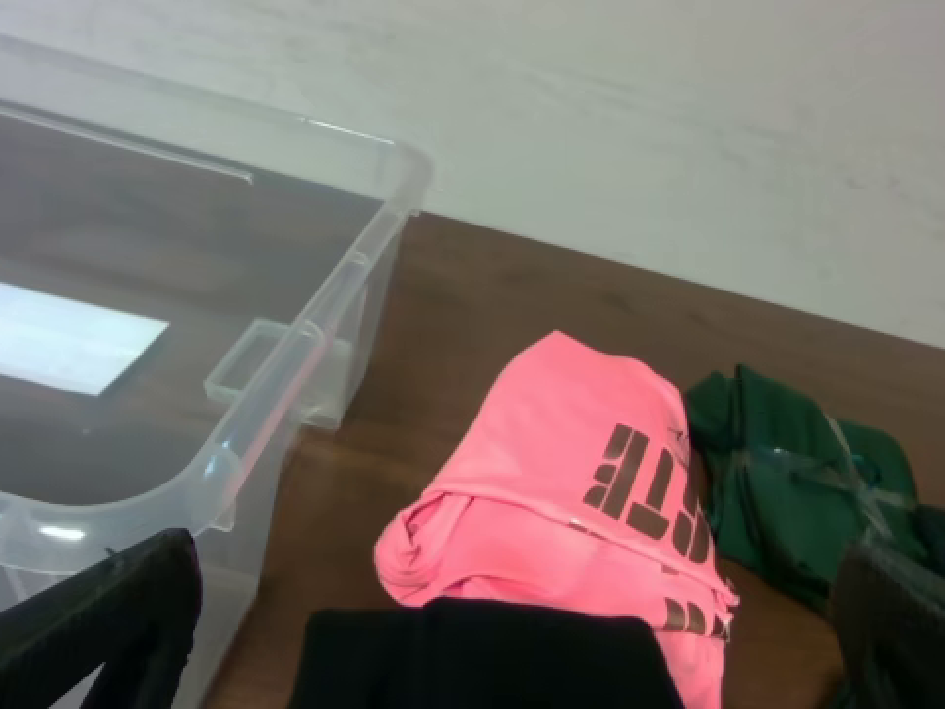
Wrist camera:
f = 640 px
tool tip to the container at (x=148, y=225) (centimetres):
37.2
